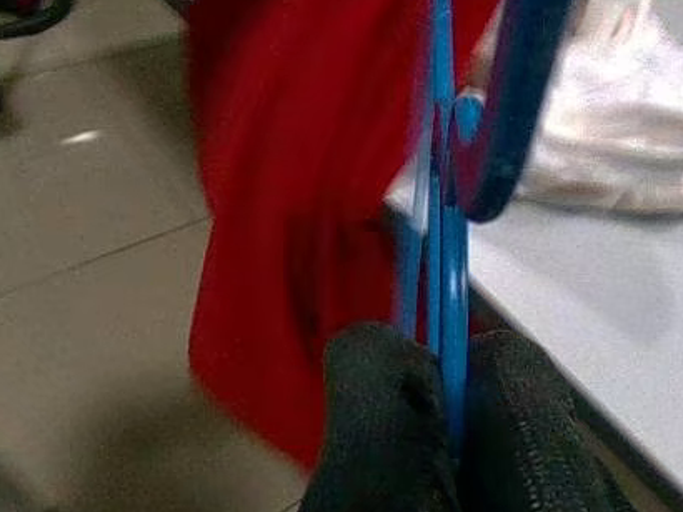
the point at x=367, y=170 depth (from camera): 323 mm.
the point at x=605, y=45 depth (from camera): 377 mm.
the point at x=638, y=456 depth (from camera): 257 mm.
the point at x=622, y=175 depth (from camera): 318 mm.
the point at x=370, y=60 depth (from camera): 313 mm.
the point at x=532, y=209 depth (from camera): 340 mm.
